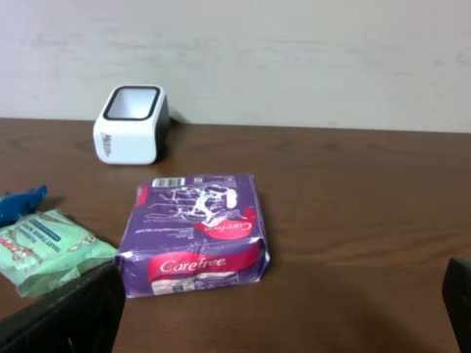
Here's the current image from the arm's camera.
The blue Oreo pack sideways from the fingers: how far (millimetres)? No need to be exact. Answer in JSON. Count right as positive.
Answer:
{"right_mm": -282}
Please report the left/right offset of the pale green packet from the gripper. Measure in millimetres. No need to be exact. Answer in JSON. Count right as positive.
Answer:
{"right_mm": -212}
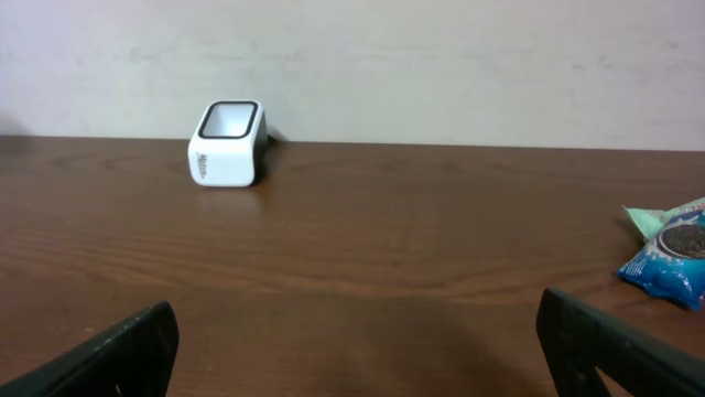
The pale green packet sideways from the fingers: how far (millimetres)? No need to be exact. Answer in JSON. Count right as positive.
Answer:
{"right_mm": 316}
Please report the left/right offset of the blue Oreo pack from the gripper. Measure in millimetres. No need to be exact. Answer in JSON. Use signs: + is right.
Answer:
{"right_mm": 276}
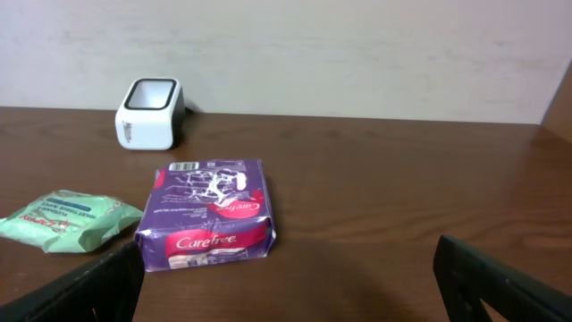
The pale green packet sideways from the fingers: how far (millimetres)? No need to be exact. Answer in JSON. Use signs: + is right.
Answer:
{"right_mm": -216}
